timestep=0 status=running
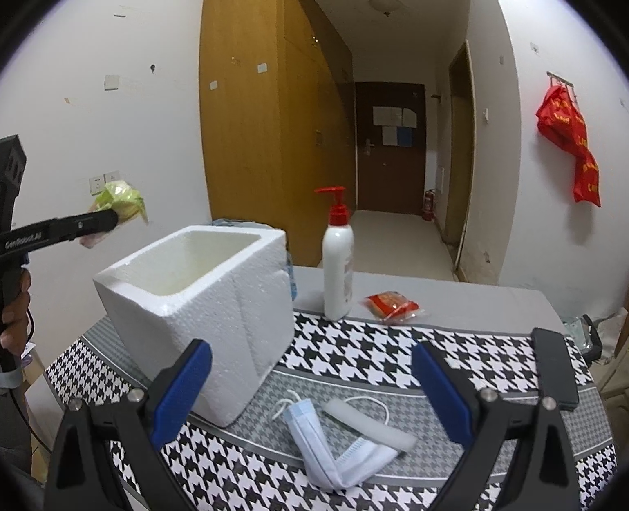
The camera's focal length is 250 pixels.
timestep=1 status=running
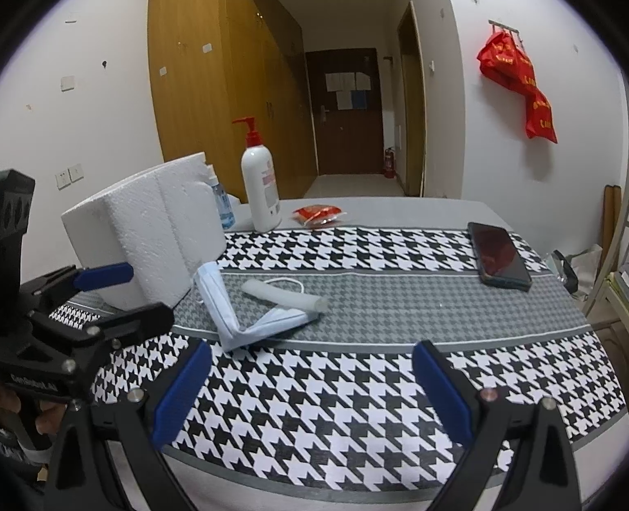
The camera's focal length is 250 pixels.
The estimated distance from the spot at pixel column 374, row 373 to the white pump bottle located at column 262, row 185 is 0.3 m.
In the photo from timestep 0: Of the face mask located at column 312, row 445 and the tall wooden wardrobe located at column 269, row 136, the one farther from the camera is the tall wooden wardrobe.
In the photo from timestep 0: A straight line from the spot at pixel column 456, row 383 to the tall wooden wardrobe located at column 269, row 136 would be 1.5 m long.
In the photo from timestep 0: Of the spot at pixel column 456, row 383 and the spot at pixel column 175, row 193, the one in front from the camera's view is the spot at pixel column 456, row 383.
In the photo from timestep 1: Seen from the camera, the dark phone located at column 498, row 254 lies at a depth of 0.3 m.
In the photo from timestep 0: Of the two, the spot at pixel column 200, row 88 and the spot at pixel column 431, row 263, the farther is the spot at pixel column 431, row 263.
